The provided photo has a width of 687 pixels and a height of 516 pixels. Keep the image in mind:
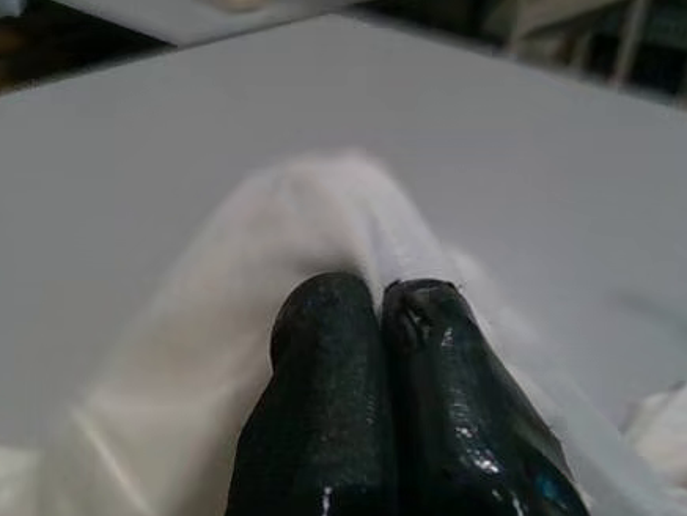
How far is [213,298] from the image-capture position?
4.61 inches

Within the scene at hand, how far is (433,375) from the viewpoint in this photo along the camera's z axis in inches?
2.77

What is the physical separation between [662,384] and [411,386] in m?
0.263

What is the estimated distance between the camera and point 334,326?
7.5 cm

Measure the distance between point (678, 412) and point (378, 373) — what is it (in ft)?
0.808

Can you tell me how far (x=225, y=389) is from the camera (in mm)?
112

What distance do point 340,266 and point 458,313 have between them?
2.5cm

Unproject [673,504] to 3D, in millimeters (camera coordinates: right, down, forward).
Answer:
(115, 86, 224)

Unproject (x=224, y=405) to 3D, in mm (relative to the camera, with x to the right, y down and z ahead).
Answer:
(-21, 26, 111)

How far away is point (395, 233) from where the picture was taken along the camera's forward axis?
0.343 ft

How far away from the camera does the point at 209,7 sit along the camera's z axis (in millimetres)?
808

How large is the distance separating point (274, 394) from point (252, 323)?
0.042 metres

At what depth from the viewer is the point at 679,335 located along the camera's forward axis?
1.049 ft

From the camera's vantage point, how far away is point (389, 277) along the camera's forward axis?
3.80 inches

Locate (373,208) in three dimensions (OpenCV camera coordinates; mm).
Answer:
(5, -8, 108)

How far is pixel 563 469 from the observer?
6.6 cm

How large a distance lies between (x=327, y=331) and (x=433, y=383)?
0.014 m
